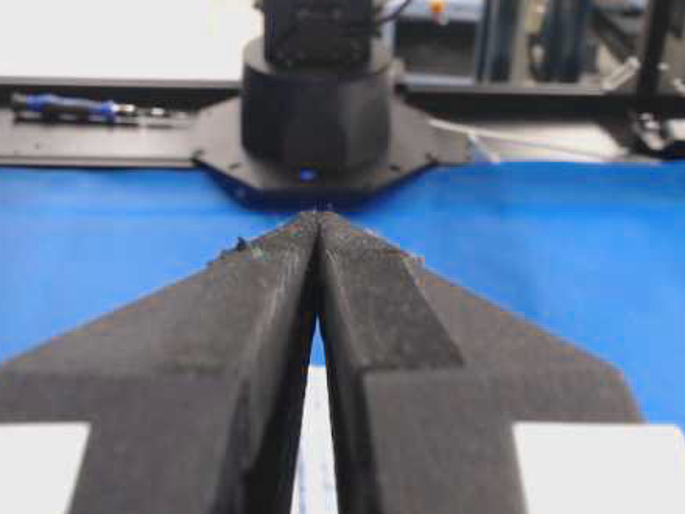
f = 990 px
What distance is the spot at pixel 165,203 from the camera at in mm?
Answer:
740
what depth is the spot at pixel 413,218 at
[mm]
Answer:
726
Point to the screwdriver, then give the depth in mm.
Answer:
84,108, 851 millimeters
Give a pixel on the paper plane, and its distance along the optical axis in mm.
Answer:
not in view
